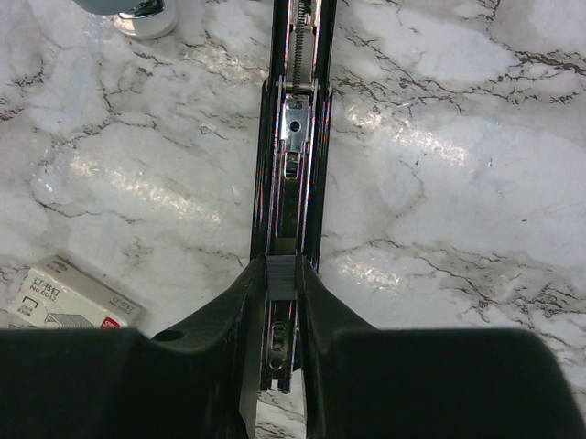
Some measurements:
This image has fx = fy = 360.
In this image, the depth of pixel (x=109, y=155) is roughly 17.4 centimeters.
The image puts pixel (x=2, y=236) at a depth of 18.4 centimeters.
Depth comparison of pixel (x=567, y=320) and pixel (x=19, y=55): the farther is pixel (x=567, y=320).
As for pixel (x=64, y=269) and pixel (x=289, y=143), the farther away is pixel (x=64, y=269).
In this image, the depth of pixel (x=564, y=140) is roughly 17.2 centimeters.
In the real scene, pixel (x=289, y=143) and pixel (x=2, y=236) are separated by 16.0 centimeters, point to point.
